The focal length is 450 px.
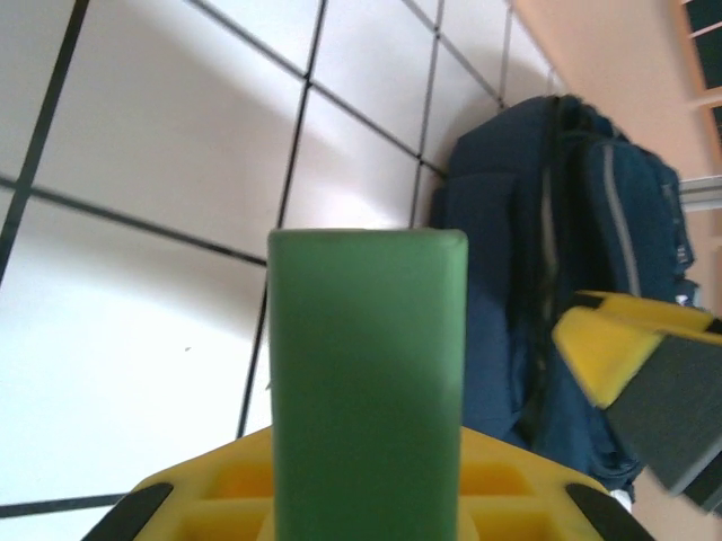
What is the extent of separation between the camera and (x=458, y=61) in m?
0.34

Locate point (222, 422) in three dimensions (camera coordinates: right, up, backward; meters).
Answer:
(-0.059, -0.064, -0.191)

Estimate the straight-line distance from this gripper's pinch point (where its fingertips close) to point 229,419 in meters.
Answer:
0.12

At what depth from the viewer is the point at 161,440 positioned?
0.17m

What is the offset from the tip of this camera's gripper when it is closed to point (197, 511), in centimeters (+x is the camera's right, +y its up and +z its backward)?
(-2.2, 0.3, 3.6)

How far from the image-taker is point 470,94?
0.35 m

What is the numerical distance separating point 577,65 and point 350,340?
0.58m

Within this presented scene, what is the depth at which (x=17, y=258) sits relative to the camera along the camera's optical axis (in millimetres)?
142

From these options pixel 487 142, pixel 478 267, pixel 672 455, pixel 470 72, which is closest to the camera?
pixel 672 455

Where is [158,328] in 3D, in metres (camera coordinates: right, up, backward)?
(-0.078, -0.022, -0.173)

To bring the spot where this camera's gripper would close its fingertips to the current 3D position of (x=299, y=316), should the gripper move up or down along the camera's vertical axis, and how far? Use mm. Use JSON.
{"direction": "up", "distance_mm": 29}

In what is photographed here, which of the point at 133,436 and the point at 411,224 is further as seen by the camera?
the point at 411,224

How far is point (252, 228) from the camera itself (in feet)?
0.67

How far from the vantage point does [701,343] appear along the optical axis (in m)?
0.15

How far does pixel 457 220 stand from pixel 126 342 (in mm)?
184

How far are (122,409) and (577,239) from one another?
0.866 feet

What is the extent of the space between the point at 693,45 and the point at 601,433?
0.44 m

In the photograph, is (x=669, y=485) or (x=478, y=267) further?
(x=478, y=267)

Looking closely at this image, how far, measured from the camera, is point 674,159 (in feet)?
2.24

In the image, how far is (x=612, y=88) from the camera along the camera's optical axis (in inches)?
21.33

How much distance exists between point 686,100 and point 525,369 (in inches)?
20.04

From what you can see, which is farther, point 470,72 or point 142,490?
point 470,72

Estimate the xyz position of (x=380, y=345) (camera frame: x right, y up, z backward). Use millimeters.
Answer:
(3, -8, -52)

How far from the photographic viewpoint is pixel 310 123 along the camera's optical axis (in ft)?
0.76

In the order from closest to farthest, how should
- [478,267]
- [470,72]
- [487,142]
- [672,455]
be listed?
[672,455]
[478,267]
[487,142]
[470,72]

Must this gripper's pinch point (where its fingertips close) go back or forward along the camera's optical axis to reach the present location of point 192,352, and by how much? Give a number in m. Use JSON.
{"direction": "forward", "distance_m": 0.089}
